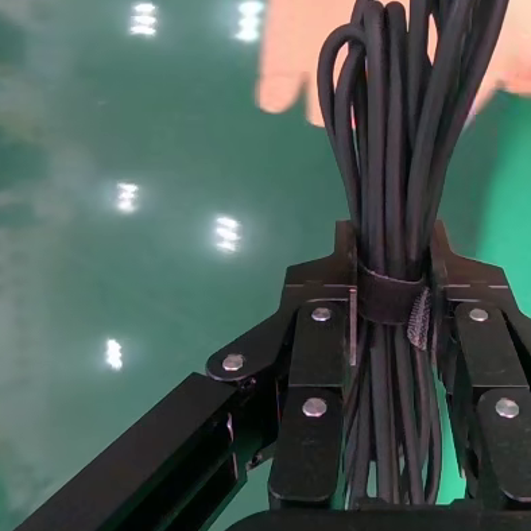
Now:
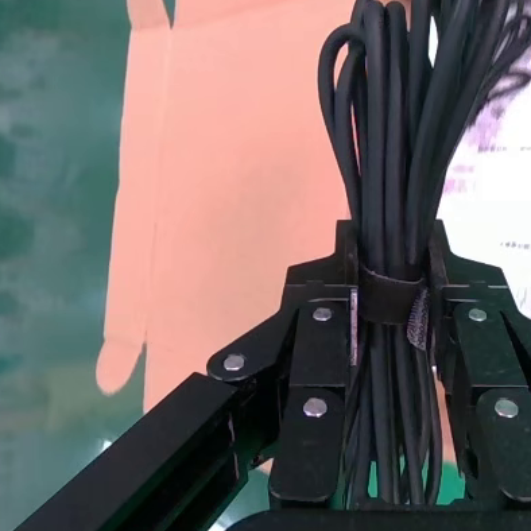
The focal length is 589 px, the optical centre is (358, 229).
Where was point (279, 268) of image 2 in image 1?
hidden
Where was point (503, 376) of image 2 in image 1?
on the gripper
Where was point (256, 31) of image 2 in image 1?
out of view
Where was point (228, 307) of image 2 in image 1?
hidden
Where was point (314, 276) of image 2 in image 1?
on the gripper
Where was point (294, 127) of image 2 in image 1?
out of view
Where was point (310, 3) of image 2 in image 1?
out of view
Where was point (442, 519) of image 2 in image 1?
on the gripper
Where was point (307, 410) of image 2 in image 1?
on the gripper
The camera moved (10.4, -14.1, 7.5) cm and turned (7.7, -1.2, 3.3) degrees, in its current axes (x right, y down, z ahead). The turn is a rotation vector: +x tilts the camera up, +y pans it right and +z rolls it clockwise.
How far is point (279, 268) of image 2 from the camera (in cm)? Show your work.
Same point in image 1: hidden, so can't triangulate
Estimated depth ≈ 39.1 cm
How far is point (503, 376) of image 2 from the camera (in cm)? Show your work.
Same point in image 1: it moves with the camera, so can't triangulate
Estimated depth ≈ 10.3 cm
